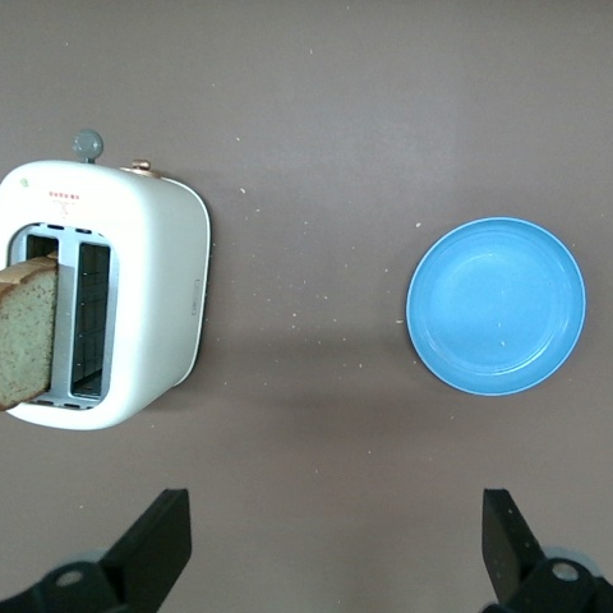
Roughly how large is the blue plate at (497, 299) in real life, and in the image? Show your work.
Actual size ≈ 19.8 cm
Edges: (431, 370), (560, 242)
Size in the image = √((560 − 431)² + (370 − 242)²) = 182 px
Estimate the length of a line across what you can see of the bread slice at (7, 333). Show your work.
Actual size ≈ 10.3 cm
Edges: (7, 268), (7, 409)
Size in the image = 409 − 268 = 141 px
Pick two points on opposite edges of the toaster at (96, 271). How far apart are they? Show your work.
Actual size ≈ 21.7 cm
Edges: (81, 430), (106, 168)
Size in the image = √((106 − 81)² + (430 − 168)²) = 263 px
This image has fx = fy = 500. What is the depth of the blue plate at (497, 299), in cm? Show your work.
Depth = focal length × actual size / size in the image = 500 × 19.8 / 182 = 54.4 cm
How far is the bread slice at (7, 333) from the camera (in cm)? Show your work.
Depth = focal length × actual size / size in the image = 500 × 10.3 / 141 = 36.5 cm
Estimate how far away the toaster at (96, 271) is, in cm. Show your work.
Depth = focal length × actual size / size in the image = 500 × 21.7 / 263 = 41.3 cm
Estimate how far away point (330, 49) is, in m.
0.523
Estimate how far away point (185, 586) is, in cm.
61.5
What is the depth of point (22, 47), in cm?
51.7
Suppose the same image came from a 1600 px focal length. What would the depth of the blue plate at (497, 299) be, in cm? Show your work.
Depth = focal length × actual size / size in the image = 1600 × 19.8 / 182 = 174.1 cm
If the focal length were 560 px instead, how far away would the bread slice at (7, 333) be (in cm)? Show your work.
Depth = focal length × actual size / size in the image = 560 × 10.3 / 141 = 40.9 cm
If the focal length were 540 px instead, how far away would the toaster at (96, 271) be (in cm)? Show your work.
Depth = focal length × actual size / size in the image = 540 × 21.7 / 263 = 44.6 cm
